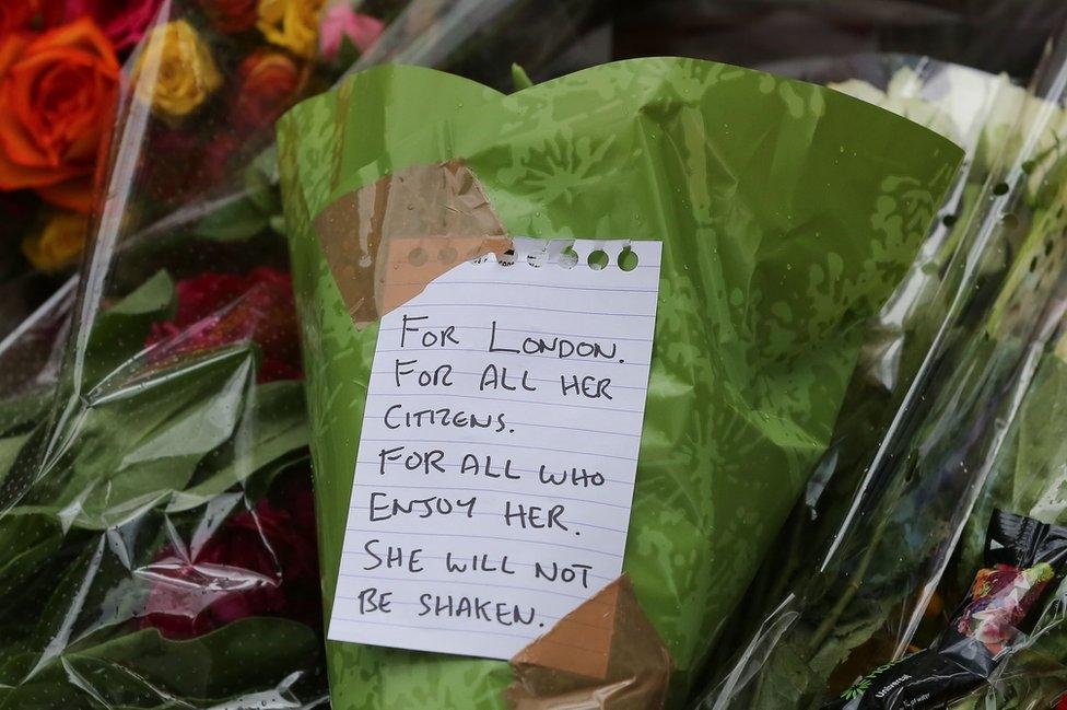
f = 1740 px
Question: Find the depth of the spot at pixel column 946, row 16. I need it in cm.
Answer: It's 66.4 cm away.

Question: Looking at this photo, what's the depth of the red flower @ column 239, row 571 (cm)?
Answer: Roughly 51.1 cm.

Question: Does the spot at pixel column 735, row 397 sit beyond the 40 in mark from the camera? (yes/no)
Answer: no

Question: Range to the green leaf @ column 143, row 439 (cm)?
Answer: Estimated at 52.1 cm.

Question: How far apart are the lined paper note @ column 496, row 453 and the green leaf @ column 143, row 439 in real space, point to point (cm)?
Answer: It comes to 12.3 cm.

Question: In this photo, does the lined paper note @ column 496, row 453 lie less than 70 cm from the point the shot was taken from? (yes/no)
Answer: yes

